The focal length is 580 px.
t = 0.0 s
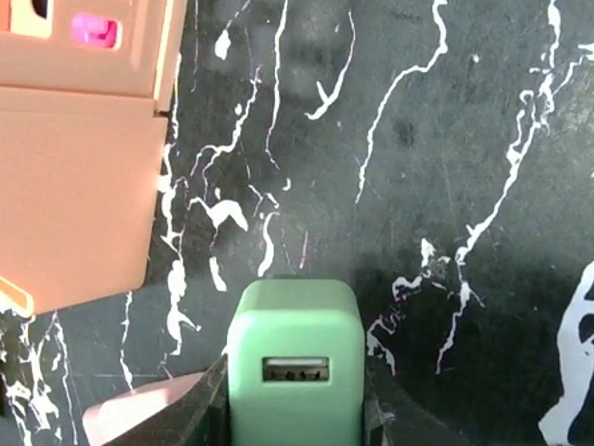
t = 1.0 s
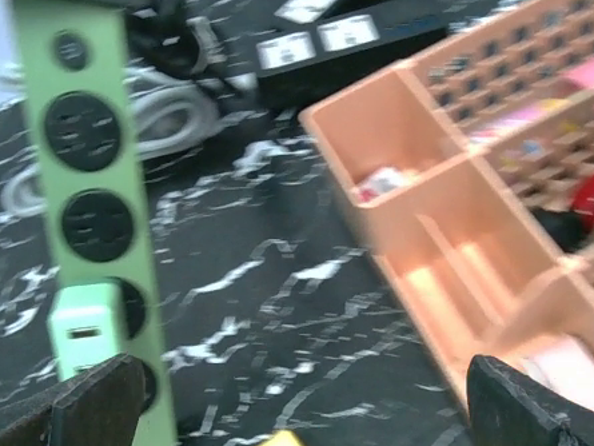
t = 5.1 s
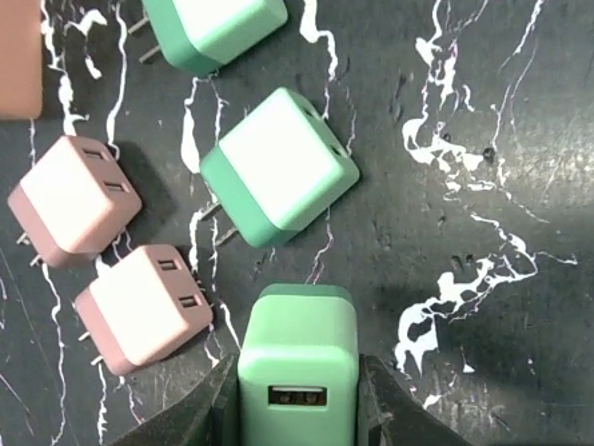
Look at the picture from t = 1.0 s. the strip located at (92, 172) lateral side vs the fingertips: left
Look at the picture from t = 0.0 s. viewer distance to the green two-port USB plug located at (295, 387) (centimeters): 11.3
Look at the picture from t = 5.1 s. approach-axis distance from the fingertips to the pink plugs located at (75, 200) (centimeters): 10.6
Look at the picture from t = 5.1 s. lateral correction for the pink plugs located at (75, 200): left
